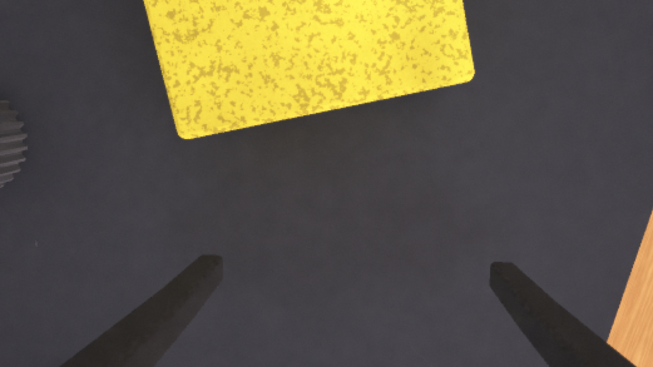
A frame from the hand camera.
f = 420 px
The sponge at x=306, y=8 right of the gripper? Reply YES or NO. NO.
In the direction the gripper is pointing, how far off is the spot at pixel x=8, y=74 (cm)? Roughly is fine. 4
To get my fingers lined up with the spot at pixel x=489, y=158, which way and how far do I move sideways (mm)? 58 to the right
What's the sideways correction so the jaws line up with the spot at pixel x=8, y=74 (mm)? 146 to the left
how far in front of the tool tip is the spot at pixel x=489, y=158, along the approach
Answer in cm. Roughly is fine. 4
